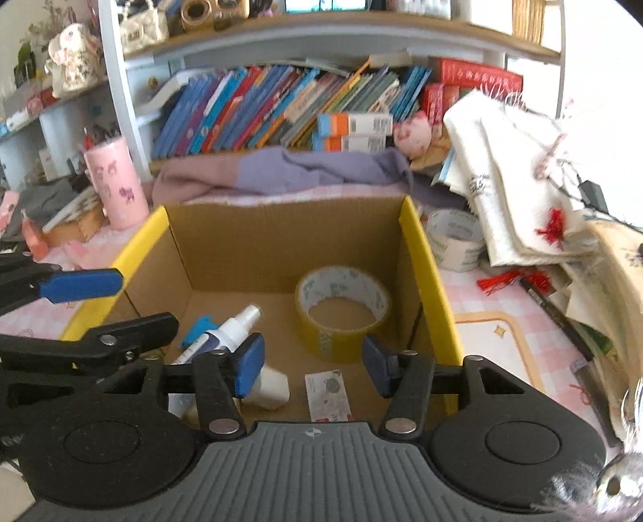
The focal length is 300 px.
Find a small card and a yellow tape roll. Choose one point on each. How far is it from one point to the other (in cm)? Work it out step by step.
Small card: at (324, 388), depth ≈ 22.3 cm
Yellow tape roll: at (336, 345), depth ≈ 24.0 cm
Difference in the image plane ≈ 3.3 cm
Depth difference = 24.0 - 22.3 = 1.7 cm
Straight-line distance = sqrt(difference in the image plane^2 + depth difference^2) = sqrt(3.3^2 + 1.7^2) = 3.7 cm
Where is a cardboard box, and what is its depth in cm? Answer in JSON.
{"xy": [193, 262], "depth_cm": 30.8}
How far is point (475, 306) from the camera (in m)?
0.294
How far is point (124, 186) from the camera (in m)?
0.440
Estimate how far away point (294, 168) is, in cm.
51.2
